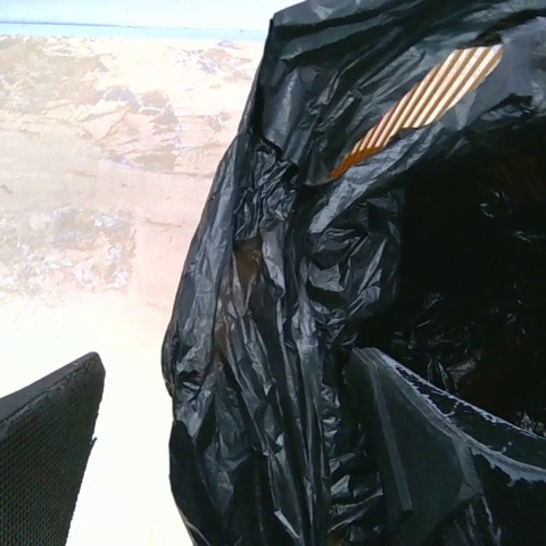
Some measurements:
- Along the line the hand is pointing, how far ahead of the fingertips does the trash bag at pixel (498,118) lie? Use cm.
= 6.2
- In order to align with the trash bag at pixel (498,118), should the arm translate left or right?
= right
